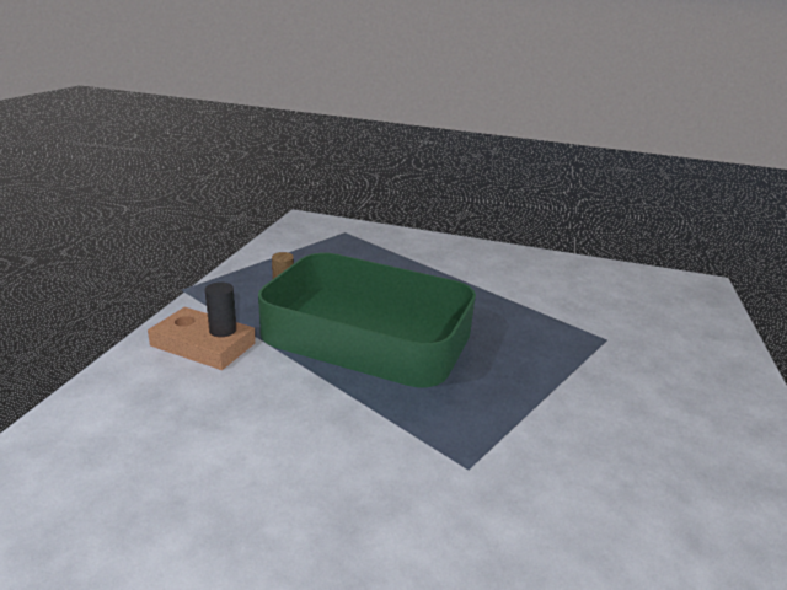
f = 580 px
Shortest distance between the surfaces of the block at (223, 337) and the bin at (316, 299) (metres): 0.012
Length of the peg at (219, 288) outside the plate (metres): 0.066
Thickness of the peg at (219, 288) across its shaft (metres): 0.038
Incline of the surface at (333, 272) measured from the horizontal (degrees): 90
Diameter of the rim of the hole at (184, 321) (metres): 0.028
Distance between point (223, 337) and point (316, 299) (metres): 0.198
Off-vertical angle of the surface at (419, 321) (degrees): 90
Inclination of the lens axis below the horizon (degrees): 28
